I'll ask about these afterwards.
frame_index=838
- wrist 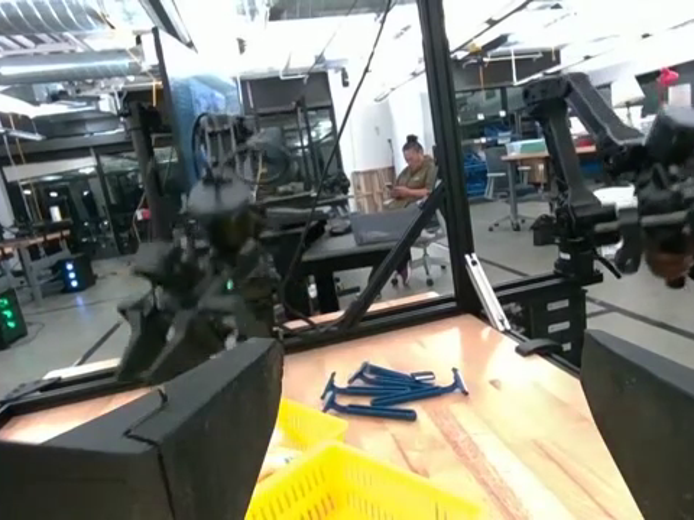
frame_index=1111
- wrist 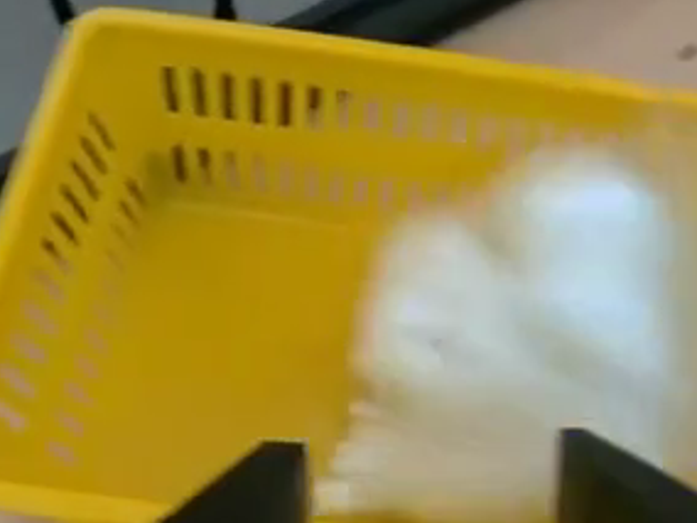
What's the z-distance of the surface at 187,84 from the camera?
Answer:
Roughly 19 centimeters.
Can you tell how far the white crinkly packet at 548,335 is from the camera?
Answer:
Estimated at 16 centimeters.
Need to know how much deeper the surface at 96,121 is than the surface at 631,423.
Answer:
By about 3 centimeters.
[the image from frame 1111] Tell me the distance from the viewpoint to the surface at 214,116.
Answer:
It's roughly 20 centimeters from the lens.
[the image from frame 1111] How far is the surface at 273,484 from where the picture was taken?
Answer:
8 centimeters from the camera.
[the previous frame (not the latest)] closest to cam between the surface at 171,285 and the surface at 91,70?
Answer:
The surface at 171,285 is in front.
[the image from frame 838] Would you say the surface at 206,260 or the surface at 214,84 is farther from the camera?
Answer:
The surface at 214,84 is further.
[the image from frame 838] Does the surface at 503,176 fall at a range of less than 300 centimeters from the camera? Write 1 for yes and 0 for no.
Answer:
0
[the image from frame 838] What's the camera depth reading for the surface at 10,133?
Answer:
Close to 516 centimeters.
